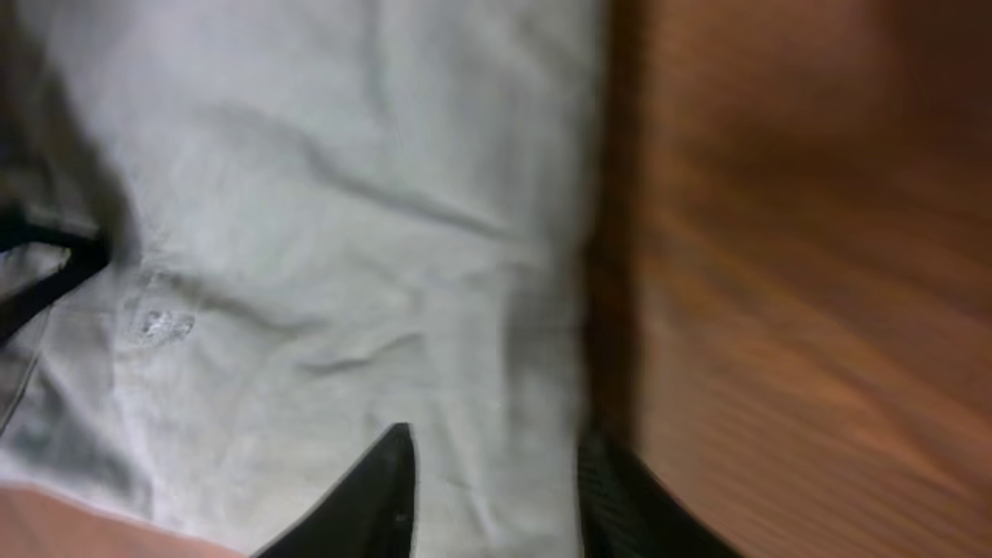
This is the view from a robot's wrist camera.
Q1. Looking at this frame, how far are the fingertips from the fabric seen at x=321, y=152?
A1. Distance from the claw tips to the fabric seen at x=321, y=152 is estimated at 147mm.

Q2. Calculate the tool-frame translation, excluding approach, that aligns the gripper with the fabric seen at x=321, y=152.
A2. The alignment correction needed for the fabric seen at x=321, y=152 in the gripper's frame is 67mm to the left and 34mm up.

